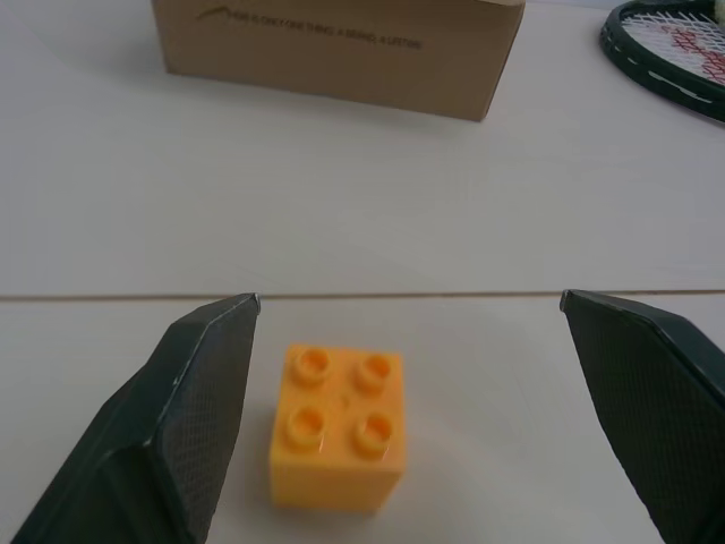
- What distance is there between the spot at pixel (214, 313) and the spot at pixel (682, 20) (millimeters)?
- 563 millimeters
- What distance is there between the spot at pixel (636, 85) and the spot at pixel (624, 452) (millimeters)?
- 382 millimeters
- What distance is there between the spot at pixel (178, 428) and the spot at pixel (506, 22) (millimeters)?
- 256 millimeters
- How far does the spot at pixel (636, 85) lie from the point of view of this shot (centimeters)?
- 36.0 centimeters
